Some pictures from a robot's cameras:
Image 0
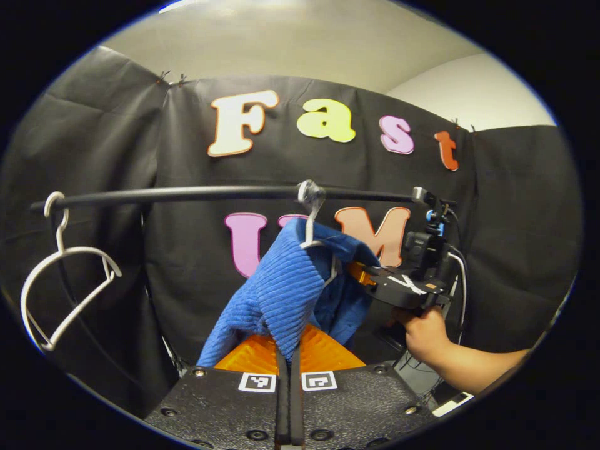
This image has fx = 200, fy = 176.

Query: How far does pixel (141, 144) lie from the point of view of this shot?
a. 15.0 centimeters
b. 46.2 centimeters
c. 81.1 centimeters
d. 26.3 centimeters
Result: b. 46.2 centimeters
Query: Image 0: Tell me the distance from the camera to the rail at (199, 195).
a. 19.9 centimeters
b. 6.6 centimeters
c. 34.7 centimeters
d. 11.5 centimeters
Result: a. 19.9 centimeters
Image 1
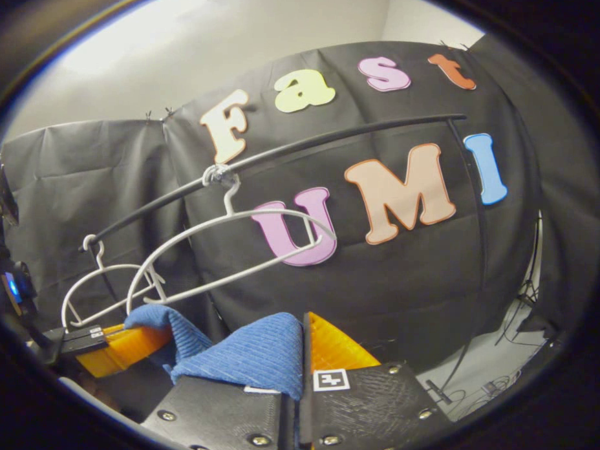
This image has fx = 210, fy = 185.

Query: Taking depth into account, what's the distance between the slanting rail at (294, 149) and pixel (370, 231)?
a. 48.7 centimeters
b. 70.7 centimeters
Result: a. 48.7 centimeters
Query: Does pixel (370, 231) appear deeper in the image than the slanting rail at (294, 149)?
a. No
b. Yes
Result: b. Yes
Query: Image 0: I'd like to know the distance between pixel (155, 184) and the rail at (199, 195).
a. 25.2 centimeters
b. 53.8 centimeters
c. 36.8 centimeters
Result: b. 53.8 centimeters
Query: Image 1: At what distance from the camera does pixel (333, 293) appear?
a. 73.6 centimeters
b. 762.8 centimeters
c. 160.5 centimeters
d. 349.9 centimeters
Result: a. 73.6 centimeters
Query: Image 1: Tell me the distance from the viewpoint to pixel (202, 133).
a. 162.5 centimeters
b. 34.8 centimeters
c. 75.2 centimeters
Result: c. 75.2 centimeters
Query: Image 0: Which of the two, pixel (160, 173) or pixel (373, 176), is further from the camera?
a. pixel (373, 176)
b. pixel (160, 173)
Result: a. pixel (373, 176)
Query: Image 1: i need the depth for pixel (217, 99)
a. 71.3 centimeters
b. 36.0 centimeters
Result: a. 71.3 centimeters
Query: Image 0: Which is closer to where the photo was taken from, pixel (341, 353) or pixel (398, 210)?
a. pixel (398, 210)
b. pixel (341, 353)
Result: b. pixel (341, 353)
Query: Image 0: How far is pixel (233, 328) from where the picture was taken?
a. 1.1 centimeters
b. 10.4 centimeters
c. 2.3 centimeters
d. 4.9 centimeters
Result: b. 10.4 centimeters
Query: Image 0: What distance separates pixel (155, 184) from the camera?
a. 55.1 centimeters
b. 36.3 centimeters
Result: a. 55.1 centimeters
